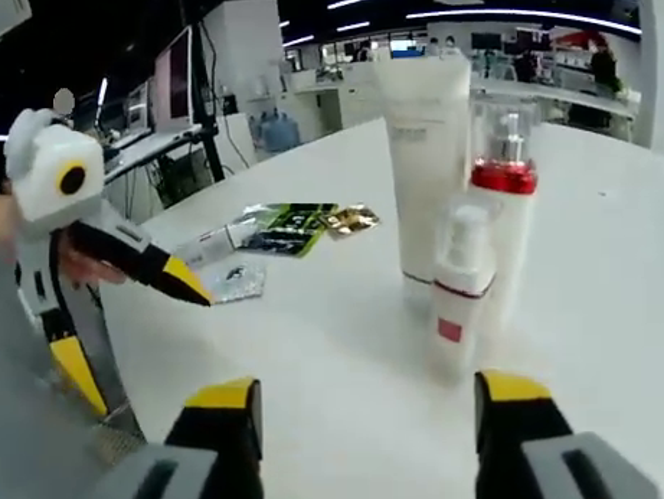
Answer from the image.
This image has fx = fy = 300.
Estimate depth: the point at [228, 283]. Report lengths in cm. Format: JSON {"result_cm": 31.3}
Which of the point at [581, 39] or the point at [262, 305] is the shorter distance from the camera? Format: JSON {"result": "point at [262, 305]"}
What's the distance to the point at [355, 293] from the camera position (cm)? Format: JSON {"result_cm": 26.9}
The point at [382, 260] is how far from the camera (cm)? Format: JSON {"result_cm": 30.3}
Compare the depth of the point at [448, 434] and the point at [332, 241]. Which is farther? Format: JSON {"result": "point at [332, 241]"}
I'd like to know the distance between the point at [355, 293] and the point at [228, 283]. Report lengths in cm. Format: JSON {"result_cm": 14.0}
